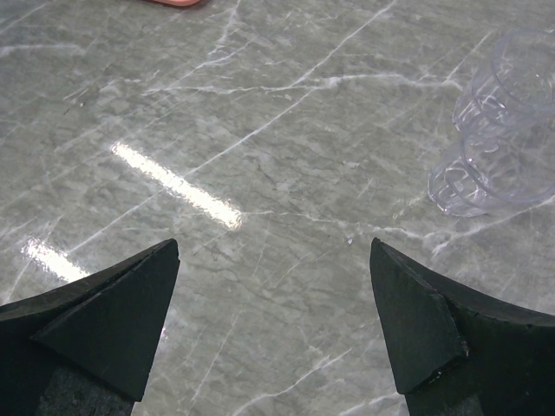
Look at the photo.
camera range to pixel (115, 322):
9cm.
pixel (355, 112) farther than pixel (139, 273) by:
27cm.
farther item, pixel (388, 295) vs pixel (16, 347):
Pixel (388, 295).
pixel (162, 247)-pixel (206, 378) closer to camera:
Pixel (162, 247).
